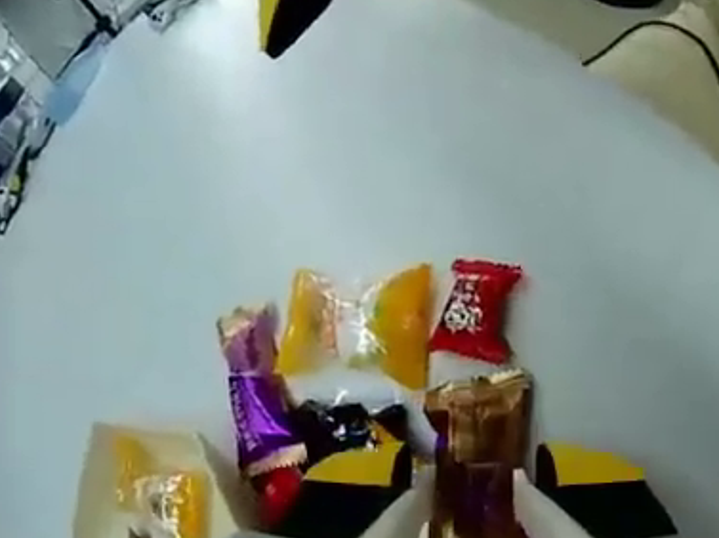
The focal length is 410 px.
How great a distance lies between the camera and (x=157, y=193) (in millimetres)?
329

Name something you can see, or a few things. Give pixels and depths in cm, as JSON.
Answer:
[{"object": "red-wrapped candy", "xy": [475, 304], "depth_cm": 15.2}, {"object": "dark wrapped sweet", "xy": [336, 426], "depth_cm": 16.2}, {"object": "purple-wrapped bar", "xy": [256, 407], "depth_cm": 17.2}, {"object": "white table", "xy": [651, 250], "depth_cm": 13.7}, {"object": "yellow twist-wrapped sweet", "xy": [353, 323], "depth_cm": 16.5}, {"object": "brown-wrapped candy bar", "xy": [475, 479], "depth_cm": 12.1}]

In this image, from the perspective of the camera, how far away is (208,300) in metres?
0.237

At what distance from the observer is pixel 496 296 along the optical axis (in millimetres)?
151

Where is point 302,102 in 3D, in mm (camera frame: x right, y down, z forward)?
(-49, -124, 286)

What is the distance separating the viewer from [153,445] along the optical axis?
0.187 m

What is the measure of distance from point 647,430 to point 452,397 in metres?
0.076

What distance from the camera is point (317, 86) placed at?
0.287 metres

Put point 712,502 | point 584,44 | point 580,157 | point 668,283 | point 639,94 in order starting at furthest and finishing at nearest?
point 584,44
point 639,94
point 580,157
point 668,283
point 712,502

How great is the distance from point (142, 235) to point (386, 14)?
28.1cm

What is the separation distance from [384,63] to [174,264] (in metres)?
0.206

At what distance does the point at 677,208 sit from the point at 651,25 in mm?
233

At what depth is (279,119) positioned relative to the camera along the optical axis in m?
0.288

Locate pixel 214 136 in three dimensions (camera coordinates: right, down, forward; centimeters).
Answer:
(-13.2, -11.1, 32.4)

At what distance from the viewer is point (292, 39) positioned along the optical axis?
132 millimetres

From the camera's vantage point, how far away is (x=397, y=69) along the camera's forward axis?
25.7 cm

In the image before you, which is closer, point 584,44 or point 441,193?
point 441,193

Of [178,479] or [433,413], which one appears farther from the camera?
[178,479]
